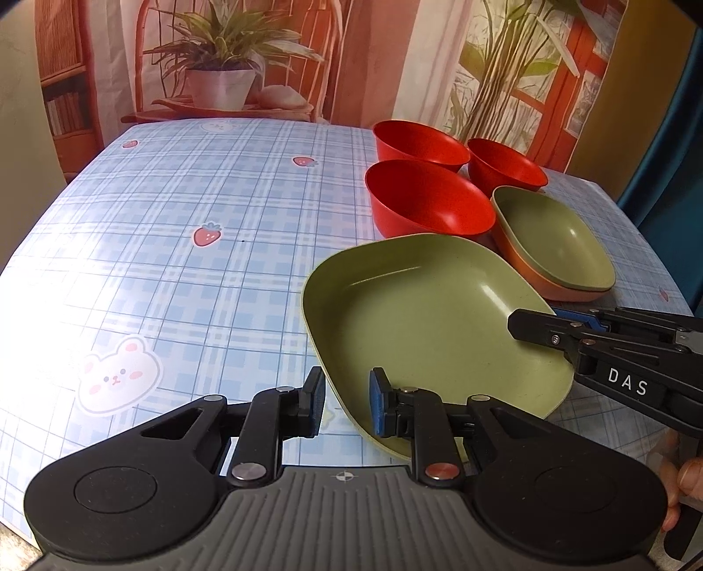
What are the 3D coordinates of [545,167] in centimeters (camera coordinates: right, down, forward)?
(39.9, -25.4, 53.9)

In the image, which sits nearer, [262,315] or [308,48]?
[262,315]

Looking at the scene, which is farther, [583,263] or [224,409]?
[583,263]

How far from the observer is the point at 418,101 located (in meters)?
0.54

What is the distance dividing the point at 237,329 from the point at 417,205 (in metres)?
0.21

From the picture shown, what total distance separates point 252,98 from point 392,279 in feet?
1.87

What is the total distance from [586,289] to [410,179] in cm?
20.2

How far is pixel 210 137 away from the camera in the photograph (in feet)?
1.34

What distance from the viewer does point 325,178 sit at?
35.9 centimetres

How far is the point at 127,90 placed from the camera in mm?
528

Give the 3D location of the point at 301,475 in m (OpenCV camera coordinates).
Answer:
(-0.009, 0.037, 0.059)

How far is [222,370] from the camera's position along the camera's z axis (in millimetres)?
199

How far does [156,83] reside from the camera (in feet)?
1.72

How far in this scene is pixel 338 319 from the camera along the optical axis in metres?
0.17

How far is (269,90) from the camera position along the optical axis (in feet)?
1.78

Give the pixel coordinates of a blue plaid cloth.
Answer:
[175, 246]

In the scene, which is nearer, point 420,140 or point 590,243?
point 590,243

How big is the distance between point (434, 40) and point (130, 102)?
0.68m

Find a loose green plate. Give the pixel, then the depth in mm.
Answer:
(422, 316), 182 mm
